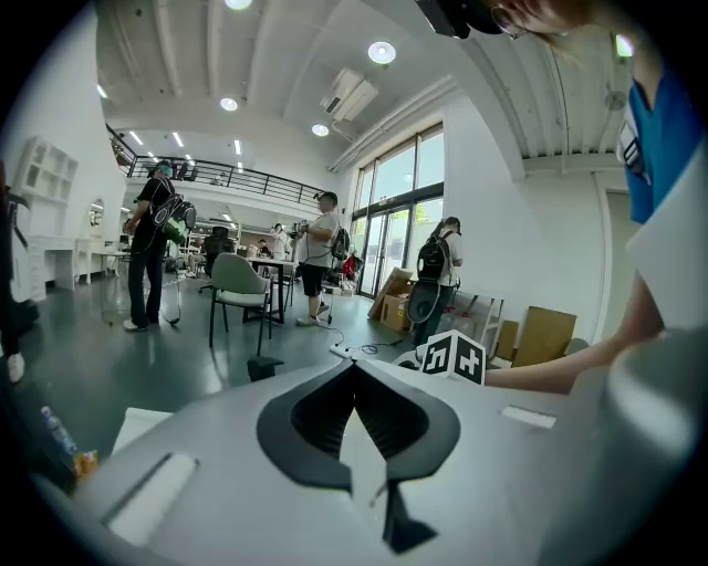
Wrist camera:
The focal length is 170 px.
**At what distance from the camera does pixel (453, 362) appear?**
From where the picture was taken, pixel (453, 362) is about 16.7 centimeters away.

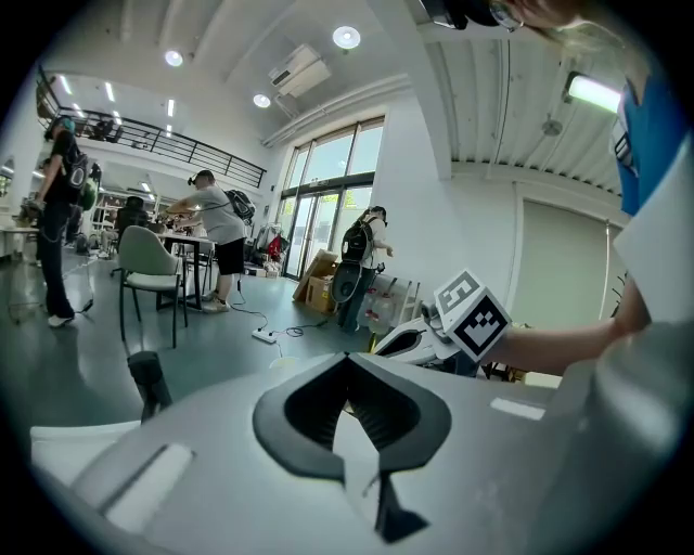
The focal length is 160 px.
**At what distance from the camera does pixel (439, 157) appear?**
From where the picture was taken, pixel (439, 157) is about 169.5 centimeters away.

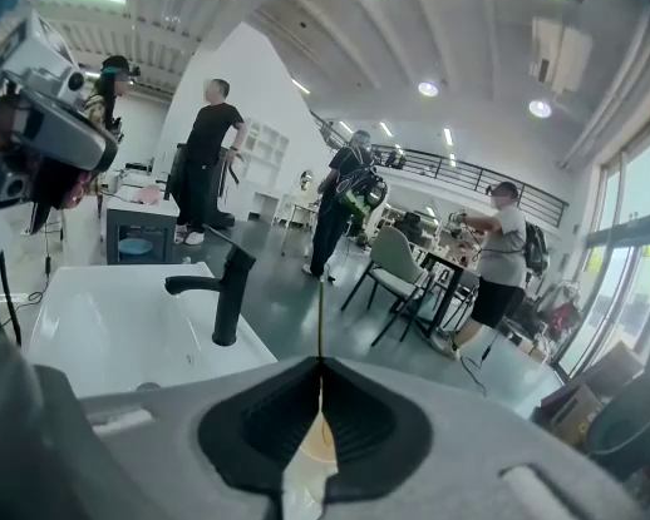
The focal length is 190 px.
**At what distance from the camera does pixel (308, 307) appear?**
From where the picture was taken, pixel (308, 307) is about 148.9 centimeters away.

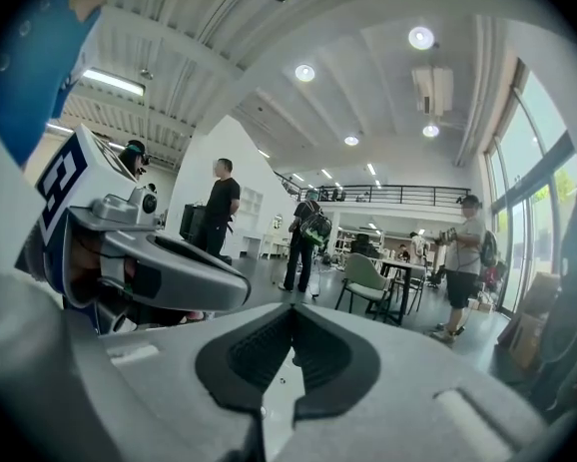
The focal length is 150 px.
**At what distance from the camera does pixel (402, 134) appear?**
From where the picture was taken, pixel (402, 134) is about 433.9 centimeters away.

